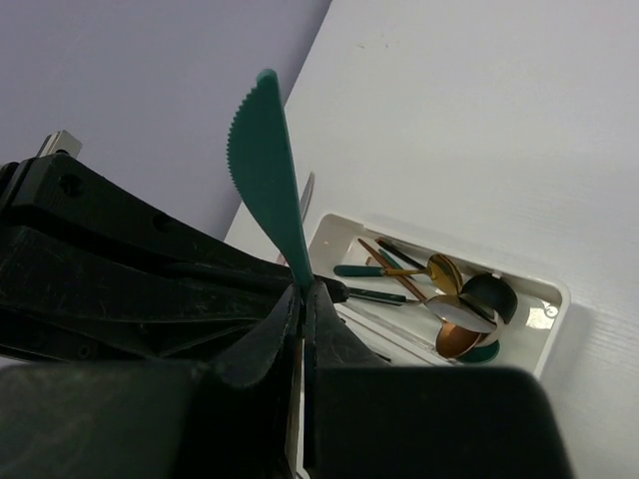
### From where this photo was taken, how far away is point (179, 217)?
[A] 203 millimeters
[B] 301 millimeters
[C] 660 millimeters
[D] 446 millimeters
[C] 660 millimeters

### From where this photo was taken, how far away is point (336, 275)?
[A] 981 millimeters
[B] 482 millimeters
[B] 482 millimeters

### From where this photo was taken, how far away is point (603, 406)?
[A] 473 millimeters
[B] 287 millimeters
[B] 287 millimeters

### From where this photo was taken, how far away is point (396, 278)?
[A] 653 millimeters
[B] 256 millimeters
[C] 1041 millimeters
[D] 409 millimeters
[D] 409 millimeters

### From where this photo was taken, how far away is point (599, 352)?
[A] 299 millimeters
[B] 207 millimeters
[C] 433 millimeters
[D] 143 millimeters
[A] 299 millimeters

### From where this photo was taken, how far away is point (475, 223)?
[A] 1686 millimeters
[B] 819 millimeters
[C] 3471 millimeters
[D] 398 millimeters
[D] 398 millimeters

